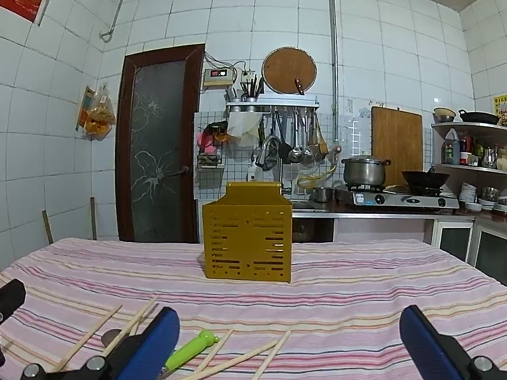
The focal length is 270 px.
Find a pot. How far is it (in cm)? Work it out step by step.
Position in the image: (365, 170)
Edge pixels: (343, 170), (385, 170)
Span in the image = 385 − 343 = 42 px
True span ≈ 23.4 cm
Distance = focal length × true span / span in the image = 270 × 23.4 / 42 = 150.4 cm
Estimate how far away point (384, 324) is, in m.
0.301
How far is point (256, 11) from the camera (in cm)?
147.1
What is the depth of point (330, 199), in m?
1.686
